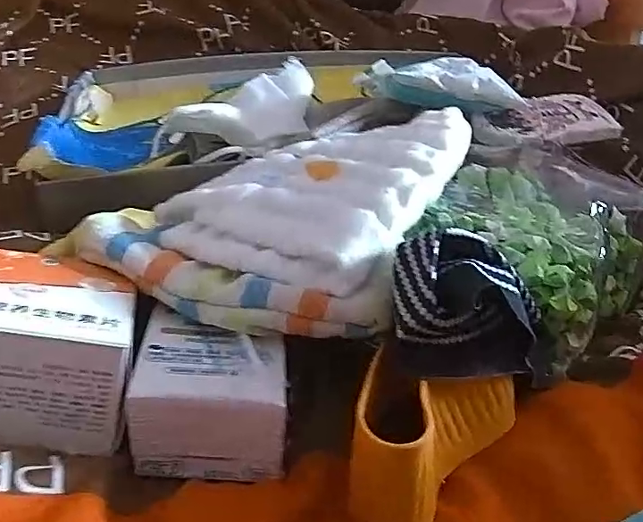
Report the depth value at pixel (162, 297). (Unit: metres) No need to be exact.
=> About 0.25 metres.
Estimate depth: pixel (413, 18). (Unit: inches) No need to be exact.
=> About 27 inches.
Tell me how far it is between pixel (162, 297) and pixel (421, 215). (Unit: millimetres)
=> About 106 millimetres.
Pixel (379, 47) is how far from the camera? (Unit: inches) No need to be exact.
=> About 26 inches.
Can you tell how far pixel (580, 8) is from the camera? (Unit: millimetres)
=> About 620 millimetres.
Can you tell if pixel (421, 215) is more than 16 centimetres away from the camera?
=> Yep.
